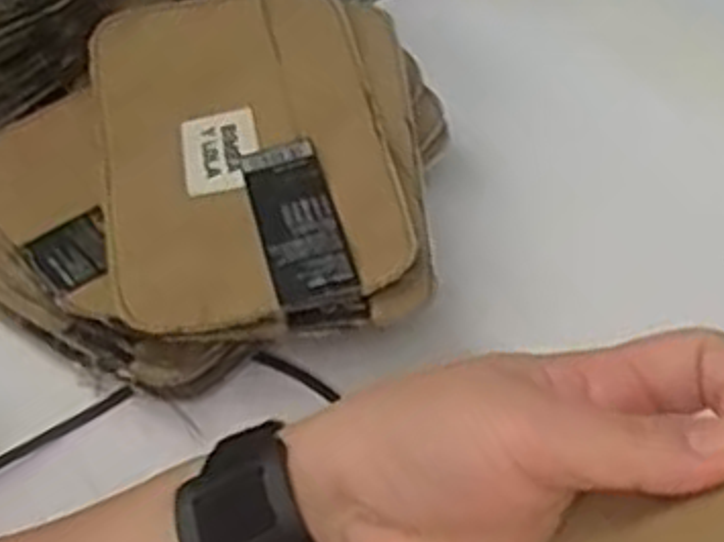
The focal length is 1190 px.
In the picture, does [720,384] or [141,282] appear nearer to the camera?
[720,384]

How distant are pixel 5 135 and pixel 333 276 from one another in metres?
0.18

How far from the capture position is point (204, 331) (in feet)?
1.61

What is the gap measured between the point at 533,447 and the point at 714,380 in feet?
0.20

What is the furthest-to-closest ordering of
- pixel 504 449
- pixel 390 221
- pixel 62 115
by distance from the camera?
pixel 62 115, pixel 390 221, pixel 504 449

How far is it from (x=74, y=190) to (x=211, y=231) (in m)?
0.07

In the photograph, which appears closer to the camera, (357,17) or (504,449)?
(504,449)

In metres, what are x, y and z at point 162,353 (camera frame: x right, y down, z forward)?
(-0.085, 0.034, 0.508)

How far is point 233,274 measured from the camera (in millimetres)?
496

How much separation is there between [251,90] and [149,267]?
0.11 metres

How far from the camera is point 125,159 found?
54.6cm

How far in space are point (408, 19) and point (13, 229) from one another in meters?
0.31

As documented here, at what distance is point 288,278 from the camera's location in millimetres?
499

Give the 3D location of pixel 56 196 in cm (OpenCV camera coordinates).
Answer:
(-13.7, -3.3, 53.0)

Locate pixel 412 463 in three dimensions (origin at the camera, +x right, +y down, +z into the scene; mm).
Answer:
(13, 51, 330)

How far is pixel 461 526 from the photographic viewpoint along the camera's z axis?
33.8 centimetres

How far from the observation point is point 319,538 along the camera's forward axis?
342 mm

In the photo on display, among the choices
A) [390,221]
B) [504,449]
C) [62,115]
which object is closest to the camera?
[504,449]

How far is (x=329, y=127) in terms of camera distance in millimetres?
552

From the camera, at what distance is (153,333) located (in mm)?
496

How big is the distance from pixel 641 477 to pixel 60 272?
0.912 feet

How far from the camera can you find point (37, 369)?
1.751ft

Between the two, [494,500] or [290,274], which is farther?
[290,274]
